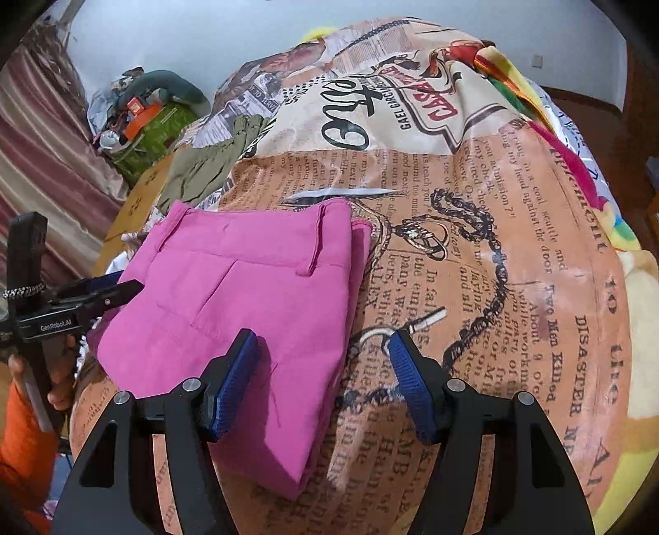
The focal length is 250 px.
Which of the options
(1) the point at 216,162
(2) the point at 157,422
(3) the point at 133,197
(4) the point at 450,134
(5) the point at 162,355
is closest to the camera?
(2) the point at 157,422

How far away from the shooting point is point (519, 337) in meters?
0.118

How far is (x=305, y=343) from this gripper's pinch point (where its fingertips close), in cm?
1.9

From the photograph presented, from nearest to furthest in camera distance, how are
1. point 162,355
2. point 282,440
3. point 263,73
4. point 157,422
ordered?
point 157,422, point 282,440, point 162,355, point 263,73

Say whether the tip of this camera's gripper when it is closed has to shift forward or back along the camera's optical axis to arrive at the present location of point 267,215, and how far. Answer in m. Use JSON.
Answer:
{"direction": "forward", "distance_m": 0.044}

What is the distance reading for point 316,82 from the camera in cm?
45.9

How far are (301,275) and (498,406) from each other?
0.111m

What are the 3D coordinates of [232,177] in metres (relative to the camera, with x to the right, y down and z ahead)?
(-0.119, -0.127, 0.308)

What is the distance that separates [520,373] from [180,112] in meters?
1.943

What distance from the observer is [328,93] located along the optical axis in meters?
0.296

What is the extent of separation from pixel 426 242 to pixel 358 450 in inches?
5.36

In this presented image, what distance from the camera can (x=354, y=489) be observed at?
7.7 cm

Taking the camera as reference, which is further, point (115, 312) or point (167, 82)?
point (167, 82)

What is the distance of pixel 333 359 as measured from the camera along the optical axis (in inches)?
4.28

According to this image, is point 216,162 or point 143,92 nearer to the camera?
point 216,162

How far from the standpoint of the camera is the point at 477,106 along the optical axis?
0.184 m

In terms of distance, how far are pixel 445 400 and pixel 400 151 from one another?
0.814ft

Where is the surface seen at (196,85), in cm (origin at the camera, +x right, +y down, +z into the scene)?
(-83.8, -124.7, 119.3)

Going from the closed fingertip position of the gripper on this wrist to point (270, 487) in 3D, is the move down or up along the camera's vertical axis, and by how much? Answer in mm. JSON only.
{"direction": "down", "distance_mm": 54}

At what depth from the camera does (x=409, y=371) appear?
3.43 inches

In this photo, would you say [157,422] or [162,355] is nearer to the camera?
[157,422]

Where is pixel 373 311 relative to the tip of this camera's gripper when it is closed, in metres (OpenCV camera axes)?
(0.027, -0.015, 0.007)

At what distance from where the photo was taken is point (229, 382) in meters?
0.078

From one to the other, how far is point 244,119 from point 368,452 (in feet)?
1.739

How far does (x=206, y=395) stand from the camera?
69 millimetres

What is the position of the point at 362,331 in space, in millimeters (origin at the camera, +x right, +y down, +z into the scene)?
(21, 31, 131)

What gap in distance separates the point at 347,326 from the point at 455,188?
178mm
